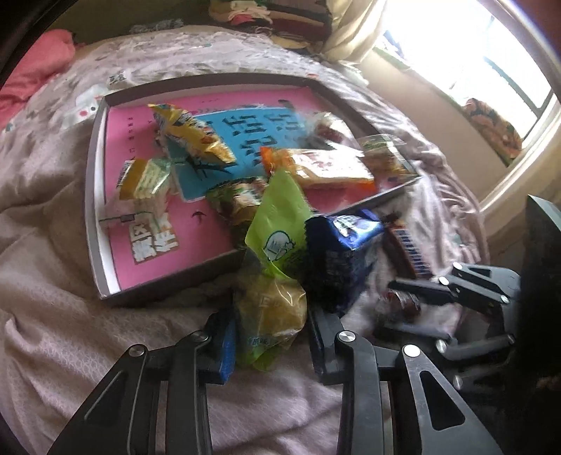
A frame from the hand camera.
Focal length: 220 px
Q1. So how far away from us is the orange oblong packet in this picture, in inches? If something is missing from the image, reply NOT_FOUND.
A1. Roughly 6.2 in.

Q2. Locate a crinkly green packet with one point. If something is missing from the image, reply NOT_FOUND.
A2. 277,280

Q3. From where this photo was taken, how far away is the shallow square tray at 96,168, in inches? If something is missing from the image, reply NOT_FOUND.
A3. Roughly 4.5 in.

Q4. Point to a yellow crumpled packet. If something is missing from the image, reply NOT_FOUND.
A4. 191,135

